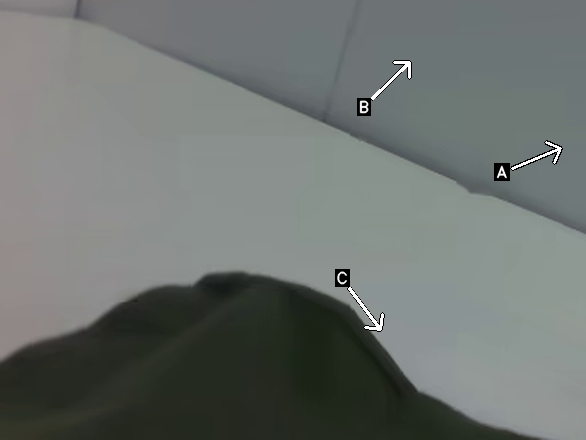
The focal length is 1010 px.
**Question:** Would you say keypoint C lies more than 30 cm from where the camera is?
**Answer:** yes

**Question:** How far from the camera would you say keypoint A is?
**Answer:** around 91.3 cm

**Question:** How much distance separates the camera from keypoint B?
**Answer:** around 99.7 cm

